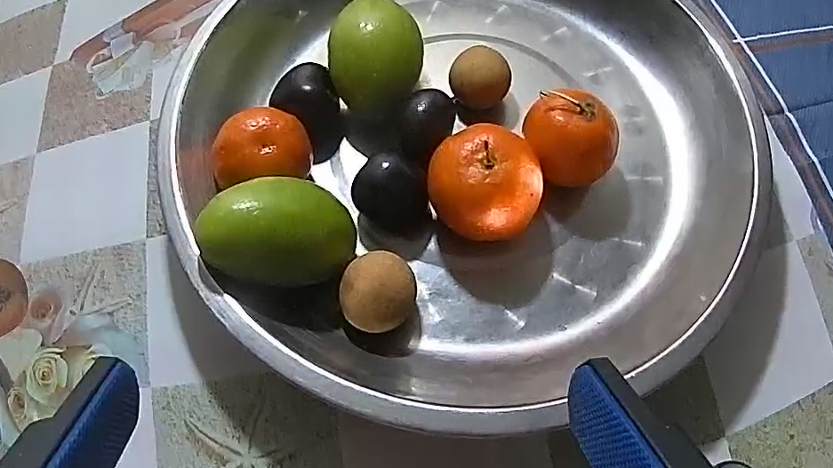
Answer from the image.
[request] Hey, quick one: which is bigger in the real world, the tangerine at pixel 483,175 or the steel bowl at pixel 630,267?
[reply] The steel bowl.
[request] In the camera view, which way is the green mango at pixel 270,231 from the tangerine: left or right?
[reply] Left.
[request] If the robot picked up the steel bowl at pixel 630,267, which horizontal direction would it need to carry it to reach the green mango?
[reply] Left.
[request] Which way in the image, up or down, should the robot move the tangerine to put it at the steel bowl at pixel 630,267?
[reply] Down.
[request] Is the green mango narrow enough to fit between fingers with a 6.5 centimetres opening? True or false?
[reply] True.
